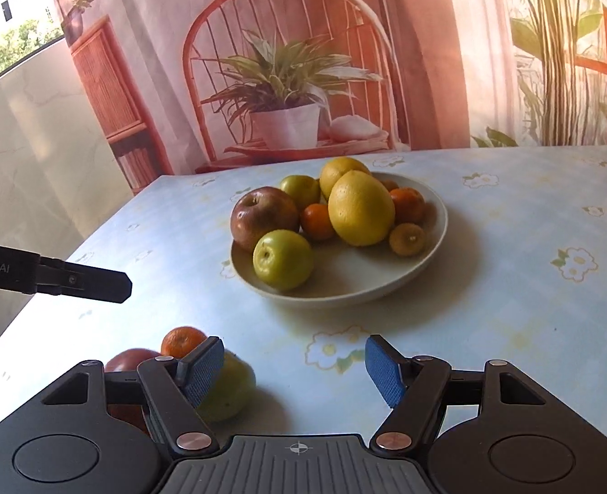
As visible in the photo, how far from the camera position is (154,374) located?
0.265ft

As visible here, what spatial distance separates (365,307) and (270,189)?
0.460 ft

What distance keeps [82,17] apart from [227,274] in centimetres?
78.3

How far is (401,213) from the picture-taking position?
293 mm

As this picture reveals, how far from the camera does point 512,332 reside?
189 millimetres

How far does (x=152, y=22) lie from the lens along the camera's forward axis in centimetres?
54.3

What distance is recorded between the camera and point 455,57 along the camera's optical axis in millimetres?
455

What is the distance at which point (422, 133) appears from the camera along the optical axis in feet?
1.833

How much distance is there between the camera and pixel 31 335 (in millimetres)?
333

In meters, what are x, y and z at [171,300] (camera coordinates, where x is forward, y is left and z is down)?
(0.320, 0.132, 0.053)

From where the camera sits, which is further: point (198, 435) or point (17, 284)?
point (17, 284)

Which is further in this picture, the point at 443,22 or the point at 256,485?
the point at 443,22

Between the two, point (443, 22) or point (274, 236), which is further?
point (443, 22)

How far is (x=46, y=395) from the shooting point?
0.192ft

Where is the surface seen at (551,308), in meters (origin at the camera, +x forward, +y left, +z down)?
(0.191, -0.177, 0.041)

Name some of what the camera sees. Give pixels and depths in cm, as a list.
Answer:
- red apple (127,360): 17.9 cm
- mandarin (183,341): 22.3 cm
- green apple (228,388): 18.2 cm
- pale oval bowl (400,279): 22.8 cm
- balcony wall (15,140): 75.0 cm

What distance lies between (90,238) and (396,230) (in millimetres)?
529

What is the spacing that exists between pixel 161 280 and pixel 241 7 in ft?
1.613
